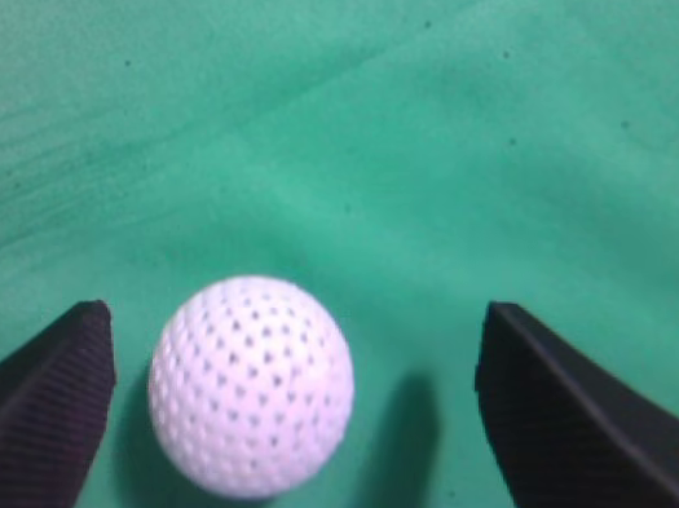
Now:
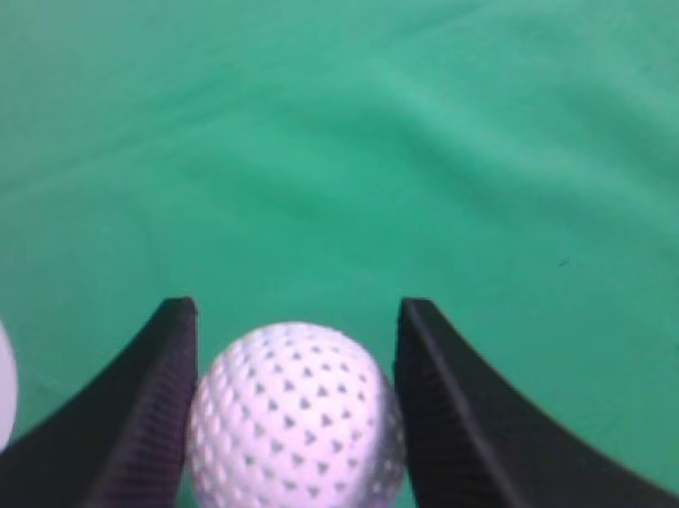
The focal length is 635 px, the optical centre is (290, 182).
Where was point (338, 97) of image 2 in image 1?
[172, 205]
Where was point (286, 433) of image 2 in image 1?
moved
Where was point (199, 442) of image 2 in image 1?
moved
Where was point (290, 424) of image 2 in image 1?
moved
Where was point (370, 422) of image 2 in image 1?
moved
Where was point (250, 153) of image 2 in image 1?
[44, 303]
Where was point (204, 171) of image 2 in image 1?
out of view
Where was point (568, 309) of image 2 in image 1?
hidden
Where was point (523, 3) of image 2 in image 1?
[428, 44]
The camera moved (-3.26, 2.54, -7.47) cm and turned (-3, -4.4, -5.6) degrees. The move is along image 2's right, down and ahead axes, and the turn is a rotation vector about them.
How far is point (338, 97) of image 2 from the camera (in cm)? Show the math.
Match in image 1: (172, 205)
Lens distortion: small
Without the rotation = (172, 205) rotated by (3, 4.4, 5.6) degrees = (222, 163)
Disparity in x = 222 − 338 = -116 px
Pixels from centre = 222 − 290 = -68 px
Depth = (focal length × move right − pixels from centre × move ahead) / disparity = (635 × (-3.26) − (-68) × (-7.47)) / (-116) = (-2070.1 − 507.96) / (-116) = -2578.06 / (-116) = 22.2 cm
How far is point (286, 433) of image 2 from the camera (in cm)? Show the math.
Match in image 1: it moved, so can't triangulate
Depth ≈ 10.3 cm
